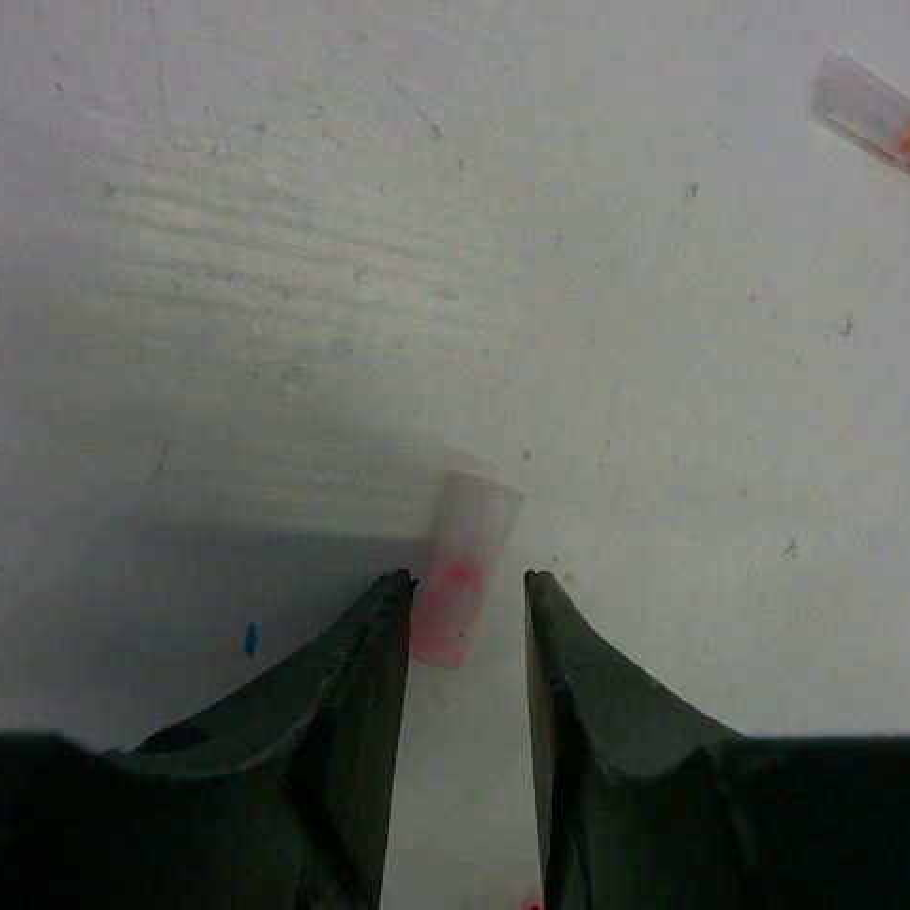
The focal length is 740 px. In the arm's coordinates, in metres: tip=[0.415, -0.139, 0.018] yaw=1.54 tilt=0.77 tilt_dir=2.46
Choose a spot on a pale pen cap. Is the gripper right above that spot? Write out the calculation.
Pale pen cap: at (459, 569)
Where the gripper would land: (450, 563)
Offset right in the picture ≈ 0.003 m
Offset up in the picture ≈ -0.002 m
Picture right, in the arm's axes = (cos(yaw), sin(yaw)) = (cos(1.54), sin(1.54)) = (0.031, 1.000)
Picture up, in the arm's axes = (-sin(yaw), cos(yaw)) = (-1.000, 0.031)
Move = offset right · picture right + offset up · picture up = 0.003 · (0.031, 1.000) + (-0.002) · (-1.000, 0.031) = (0.002, 0.003) m
Target = tip + move = (0.415, -0.139) + (0.002, 0.003) = (0.417, -0.136) m
Distance to move = √(0.002² + 0.003²) = 0.004 m
Lined up (within 0.02 m)? 0.004 < 0.02, so yes
